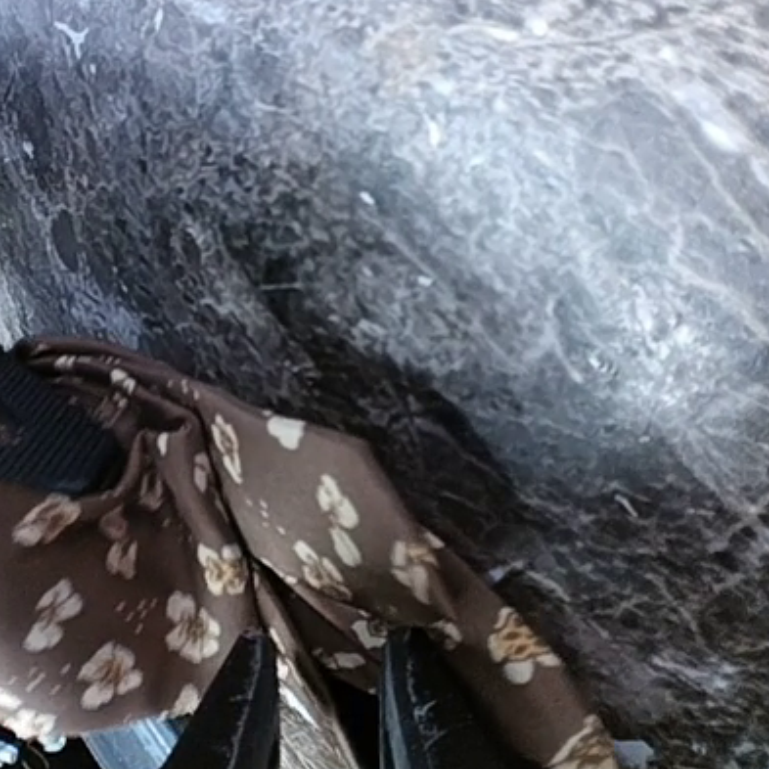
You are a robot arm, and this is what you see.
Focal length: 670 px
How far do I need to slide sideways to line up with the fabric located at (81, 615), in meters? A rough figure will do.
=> Left 0.04 m.
